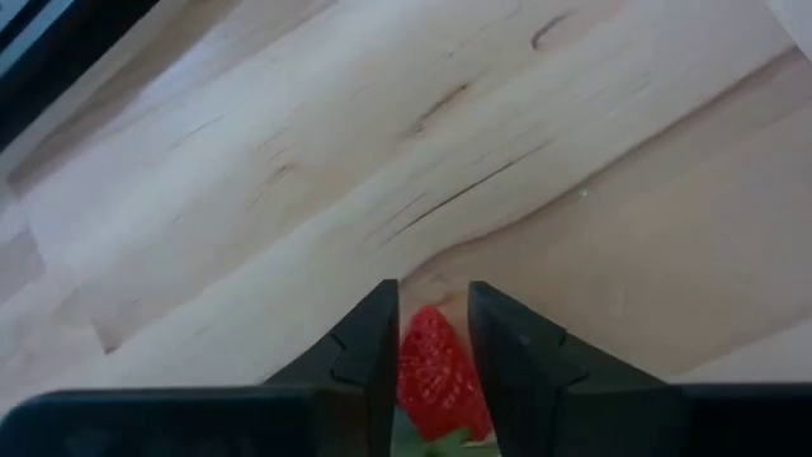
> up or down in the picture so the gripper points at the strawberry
Move down in the image.
